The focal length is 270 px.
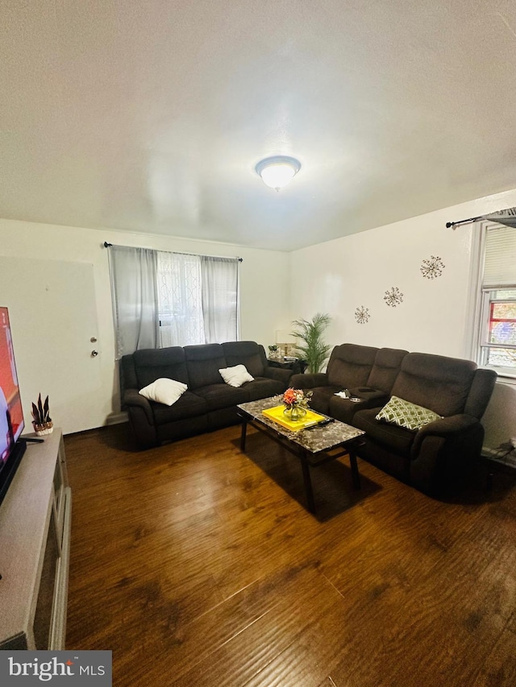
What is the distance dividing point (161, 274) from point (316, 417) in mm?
2766

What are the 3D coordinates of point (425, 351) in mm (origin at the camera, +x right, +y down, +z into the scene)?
(1906, 92, 3088)

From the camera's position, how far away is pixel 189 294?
394 cm

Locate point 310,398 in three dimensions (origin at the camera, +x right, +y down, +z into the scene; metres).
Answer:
(0.64, 0.67, 3.31)

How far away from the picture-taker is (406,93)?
125 centimetres

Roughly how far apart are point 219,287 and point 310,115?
9.56 feet

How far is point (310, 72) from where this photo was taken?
1.13 meters

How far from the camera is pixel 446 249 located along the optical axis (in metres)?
2.81

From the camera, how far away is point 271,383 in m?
3.73

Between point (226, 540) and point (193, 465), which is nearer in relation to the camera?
point (226, 540)

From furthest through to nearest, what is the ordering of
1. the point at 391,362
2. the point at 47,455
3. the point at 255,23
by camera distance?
the point at 391,362 → the point at 47,455 → the point at 255,23

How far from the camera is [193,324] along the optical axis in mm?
4031

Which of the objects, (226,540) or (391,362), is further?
(391,362)

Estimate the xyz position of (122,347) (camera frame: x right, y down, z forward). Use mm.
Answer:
(-1775, 53, 3562)

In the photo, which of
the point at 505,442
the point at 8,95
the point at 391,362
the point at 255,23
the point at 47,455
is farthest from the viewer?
the point at 391,362

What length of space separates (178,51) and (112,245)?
2774mm

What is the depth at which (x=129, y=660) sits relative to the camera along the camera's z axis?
114cm

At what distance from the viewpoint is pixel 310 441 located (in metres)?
2.07

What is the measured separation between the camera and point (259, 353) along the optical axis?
14.4 ft

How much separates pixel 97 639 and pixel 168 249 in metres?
3.71

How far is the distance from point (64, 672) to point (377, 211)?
12.3 feet

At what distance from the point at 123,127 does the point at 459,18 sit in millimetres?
1512

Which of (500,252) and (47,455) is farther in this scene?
(500,252)
